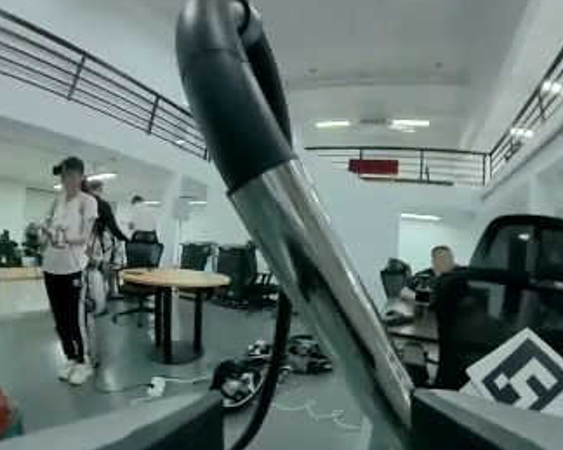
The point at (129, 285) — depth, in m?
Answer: 3.066 m.
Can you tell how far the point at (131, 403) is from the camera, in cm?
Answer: I'd say 140.2 cm.
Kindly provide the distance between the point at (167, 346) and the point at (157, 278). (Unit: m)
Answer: 0.609 m or so.
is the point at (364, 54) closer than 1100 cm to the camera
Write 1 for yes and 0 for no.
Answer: 1
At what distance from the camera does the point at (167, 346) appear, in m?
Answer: Depth: 2.097 m.
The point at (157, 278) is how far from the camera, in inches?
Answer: I'd estimate 82.2 in.
